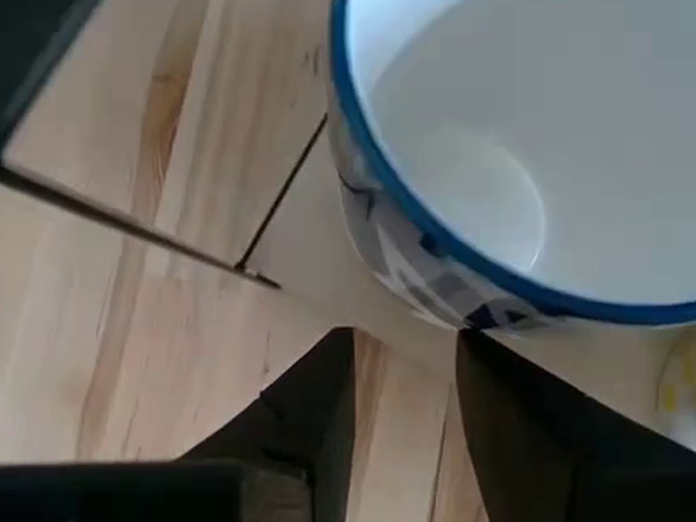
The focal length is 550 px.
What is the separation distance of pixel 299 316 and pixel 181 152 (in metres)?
0.085

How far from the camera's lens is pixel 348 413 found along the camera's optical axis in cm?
8.4

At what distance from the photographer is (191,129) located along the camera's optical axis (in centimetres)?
23.2

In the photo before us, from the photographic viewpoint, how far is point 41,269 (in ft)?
0.740

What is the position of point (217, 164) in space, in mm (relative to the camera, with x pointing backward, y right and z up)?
(-231, -55, 40)

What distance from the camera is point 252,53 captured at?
23.6 cm

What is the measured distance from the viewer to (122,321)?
8.82 inches

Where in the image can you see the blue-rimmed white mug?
[609, 137]

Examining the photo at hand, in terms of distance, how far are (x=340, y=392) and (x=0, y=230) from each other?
0.208 m

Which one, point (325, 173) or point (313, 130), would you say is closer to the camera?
point (325, 173)

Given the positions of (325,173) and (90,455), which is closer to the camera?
(325,173)

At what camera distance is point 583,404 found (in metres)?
0.071

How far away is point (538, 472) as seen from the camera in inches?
2.79

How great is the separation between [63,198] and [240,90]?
0.282 feet

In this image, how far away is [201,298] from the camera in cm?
22.6

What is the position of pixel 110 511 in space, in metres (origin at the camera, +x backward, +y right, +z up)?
(-0.036, -0.015, -0.016)

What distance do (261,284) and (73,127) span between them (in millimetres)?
103

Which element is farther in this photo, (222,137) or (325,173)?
(222,137)
